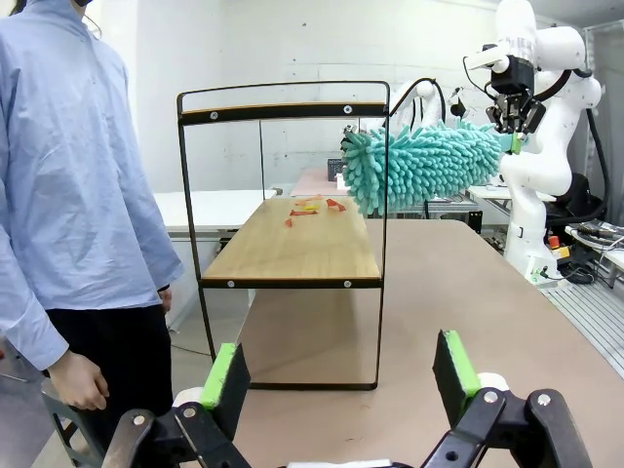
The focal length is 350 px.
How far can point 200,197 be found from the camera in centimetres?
160.2

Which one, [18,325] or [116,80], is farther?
[116,80]

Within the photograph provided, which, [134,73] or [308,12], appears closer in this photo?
[134,73]

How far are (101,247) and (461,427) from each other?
55.2cm

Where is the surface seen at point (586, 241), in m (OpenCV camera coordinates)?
(0.988, 0.006, 1.002)

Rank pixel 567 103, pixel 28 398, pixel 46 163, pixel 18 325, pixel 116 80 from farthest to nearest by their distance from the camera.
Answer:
1. pixel 28 398
2. pixel 567 103
3. pixel 116 80
4. pixel 46 163
5. pixel 18 325

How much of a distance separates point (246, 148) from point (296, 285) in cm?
338.7

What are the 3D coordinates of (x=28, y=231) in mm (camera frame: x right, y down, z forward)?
(-412, -12, 396)

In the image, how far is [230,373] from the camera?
11.8 centimetres

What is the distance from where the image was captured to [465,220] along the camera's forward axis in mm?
2081

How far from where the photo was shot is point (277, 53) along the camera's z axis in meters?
3.252

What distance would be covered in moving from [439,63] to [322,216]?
3.482m

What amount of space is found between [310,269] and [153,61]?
203.2 centimetres

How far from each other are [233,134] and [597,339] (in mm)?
3493

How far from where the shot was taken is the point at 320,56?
128.67 inches

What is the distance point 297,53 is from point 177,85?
1.558m

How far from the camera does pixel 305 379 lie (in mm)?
447

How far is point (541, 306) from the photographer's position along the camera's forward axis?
58.6cm

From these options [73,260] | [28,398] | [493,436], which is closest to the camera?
[493,436]

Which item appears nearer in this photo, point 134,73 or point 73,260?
point 73,260

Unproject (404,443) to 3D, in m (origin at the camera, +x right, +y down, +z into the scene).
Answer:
(0.102, 0.226, 0.338)

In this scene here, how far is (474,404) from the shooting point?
0.281 ft

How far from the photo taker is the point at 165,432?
9.1cm
